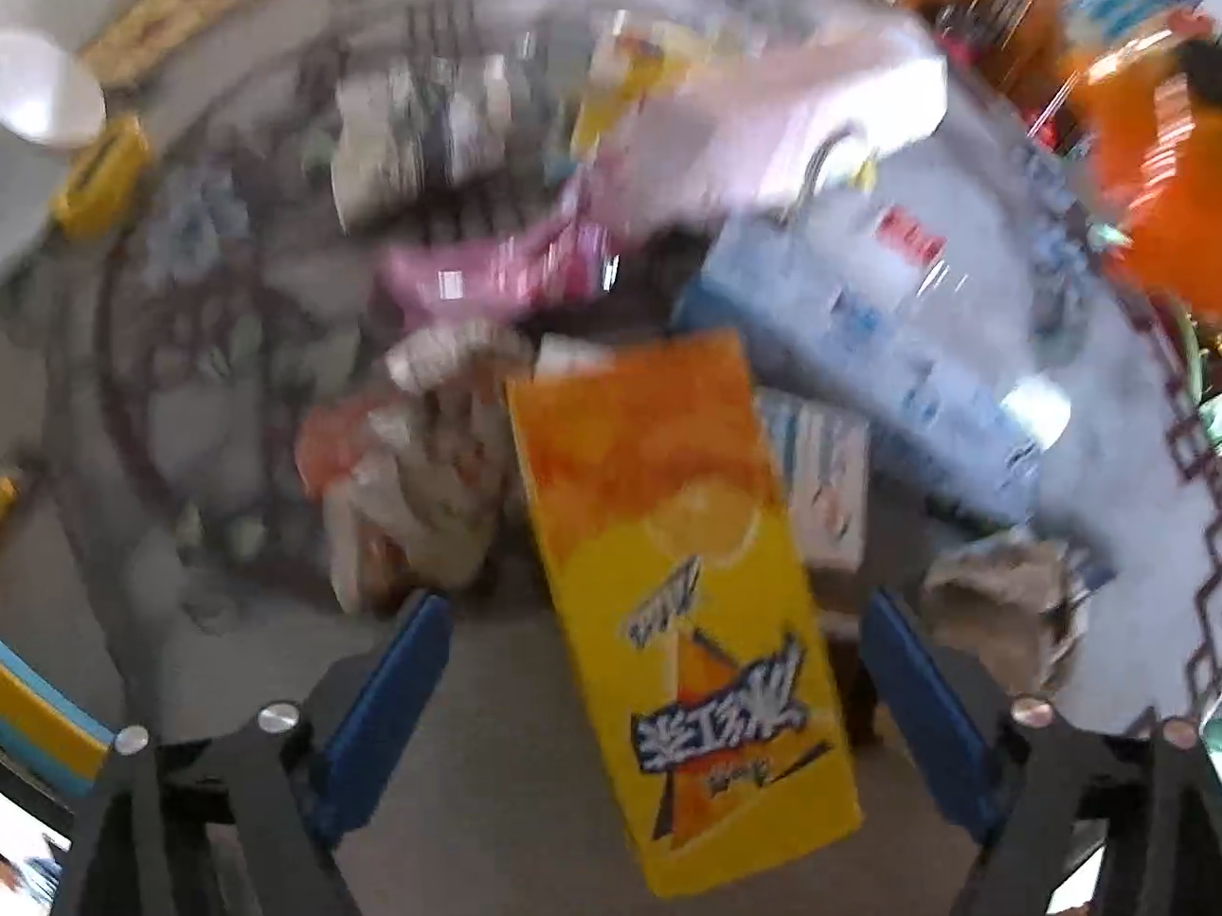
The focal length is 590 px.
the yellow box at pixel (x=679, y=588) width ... 2.2 inches
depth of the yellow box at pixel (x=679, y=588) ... 5.0 inches
